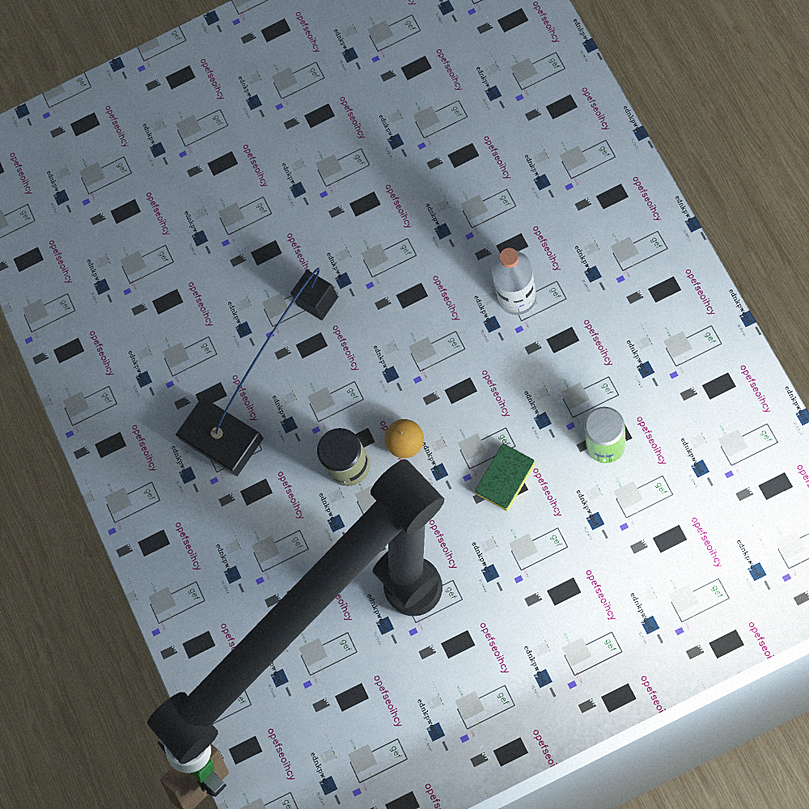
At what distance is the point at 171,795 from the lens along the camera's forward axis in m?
3.016

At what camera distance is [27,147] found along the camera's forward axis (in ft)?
11.408

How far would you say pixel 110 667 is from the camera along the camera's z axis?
3.999 m

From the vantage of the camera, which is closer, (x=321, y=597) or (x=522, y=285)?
(x=321, y=597)

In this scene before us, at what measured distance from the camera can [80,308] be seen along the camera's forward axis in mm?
3373

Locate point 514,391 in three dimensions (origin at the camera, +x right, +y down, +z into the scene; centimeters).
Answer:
(18.9, -2.3, 322.8)

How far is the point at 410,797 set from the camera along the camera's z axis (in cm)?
305.8

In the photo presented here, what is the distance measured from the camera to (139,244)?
133.61 inches

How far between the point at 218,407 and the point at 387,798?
2.369 feet

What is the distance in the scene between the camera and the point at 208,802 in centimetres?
389.2

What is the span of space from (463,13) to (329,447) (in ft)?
2.876

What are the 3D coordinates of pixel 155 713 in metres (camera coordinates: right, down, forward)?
(-0.370, 0.460, 2.812)

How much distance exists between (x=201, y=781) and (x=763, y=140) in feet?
6.583

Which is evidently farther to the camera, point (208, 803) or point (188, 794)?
point (208, 803)

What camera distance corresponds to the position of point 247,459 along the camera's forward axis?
3244mm

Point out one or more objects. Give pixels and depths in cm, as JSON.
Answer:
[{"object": "can", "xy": [605, 434], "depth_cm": 306.1}, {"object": "sponge", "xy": [505, 476], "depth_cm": 316.2}]

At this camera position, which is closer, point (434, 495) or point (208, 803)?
point (434, 495)

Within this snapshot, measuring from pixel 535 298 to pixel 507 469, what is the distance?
314mm
